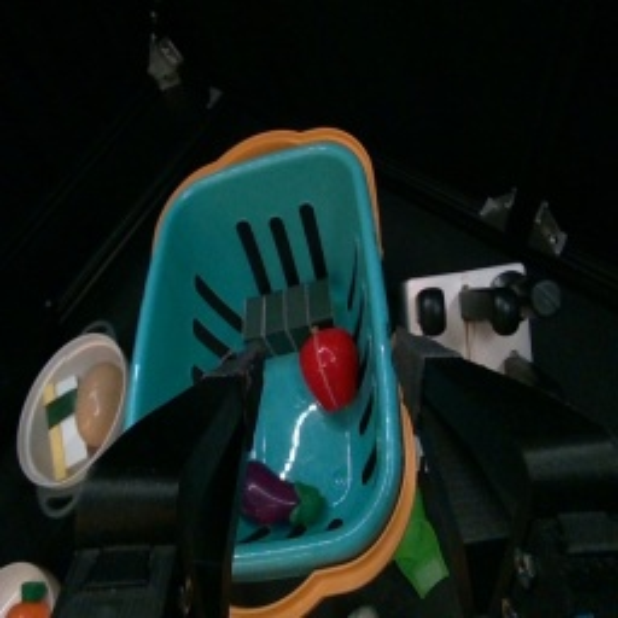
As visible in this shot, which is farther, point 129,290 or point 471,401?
point 129,290

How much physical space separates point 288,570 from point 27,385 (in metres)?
0.408

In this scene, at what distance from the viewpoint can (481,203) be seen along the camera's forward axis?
38.9cm

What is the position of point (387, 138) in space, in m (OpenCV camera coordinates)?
(0.088, -0.145, 0.434)

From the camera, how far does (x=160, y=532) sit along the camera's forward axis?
0.070 m

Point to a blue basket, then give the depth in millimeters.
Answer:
(281, 293), 374 millimeters

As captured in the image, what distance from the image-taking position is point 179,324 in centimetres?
31.9

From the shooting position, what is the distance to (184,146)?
57.3 centimetres

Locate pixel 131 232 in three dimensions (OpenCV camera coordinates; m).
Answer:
(-0.252, -0.078, 0.529)

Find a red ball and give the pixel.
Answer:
[329,365]

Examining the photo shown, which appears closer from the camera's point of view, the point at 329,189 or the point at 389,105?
the point at 329,189

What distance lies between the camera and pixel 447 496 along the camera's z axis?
10.8cm

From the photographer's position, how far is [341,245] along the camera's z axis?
0.361 metres

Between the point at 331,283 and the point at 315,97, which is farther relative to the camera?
the point at 315,97

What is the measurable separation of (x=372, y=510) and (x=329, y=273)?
0.223m

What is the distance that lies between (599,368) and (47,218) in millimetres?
721

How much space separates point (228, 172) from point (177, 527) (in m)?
0.287

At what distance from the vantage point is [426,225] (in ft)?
1.370

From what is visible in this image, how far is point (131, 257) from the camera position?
20.40 inches
